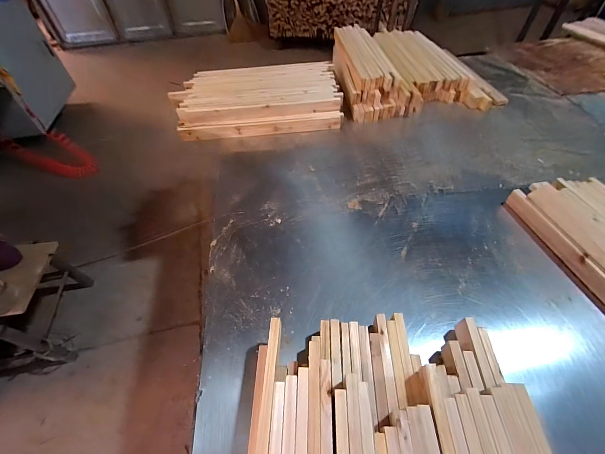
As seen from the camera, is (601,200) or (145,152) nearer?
(601,200)

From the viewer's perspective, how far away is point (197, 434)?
402 millimetres

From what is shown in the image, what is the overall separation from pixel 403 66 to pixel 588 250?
778 millimetres

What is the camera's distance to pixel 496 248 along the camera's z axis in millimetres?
600

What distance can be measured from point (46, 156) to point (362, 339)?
2.234 m

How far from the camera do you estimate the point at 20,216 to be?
1704mm

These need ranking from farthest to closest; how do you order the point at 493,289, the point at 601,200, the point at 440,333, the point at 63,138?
the point at 63,138
the point at 601,200
the point at 493,289
the point at 440,333

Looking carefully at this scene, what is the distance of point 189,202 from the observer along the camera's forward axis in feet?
5.806

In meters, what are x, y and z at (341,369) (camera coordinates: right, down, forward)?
(0.058, 0.211, 0.415)

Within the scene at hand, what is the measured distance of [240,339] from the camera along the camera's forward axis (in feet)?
1.601

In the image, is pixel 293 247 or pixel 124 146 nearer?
pixel 293 247

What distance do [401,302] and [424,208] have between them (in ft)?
0.868

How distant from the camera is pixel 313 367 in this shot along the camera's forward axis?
38.2 centimetres

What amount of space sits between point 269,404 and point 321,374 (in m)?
0.076

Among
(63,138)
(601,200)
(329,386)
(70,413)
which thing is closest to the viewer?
(329,386)

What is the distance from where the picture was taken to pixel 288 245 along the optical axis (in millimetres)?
616

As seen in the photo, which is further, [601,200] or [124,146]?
[124,146]

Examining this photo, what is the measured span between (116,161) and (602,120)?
2315 millimetres

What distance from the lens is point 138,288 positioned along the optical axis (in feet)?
4.308

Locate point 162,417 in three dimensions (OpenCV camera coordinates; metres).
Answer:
(-0.504, 0.682, 1.005)

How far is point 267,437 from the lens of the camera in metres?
0.335

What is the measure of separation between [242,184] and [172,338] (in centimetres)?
78.6

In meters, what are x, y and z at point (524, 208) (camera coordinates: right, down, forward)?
(0.502, -0.041, 0.634)
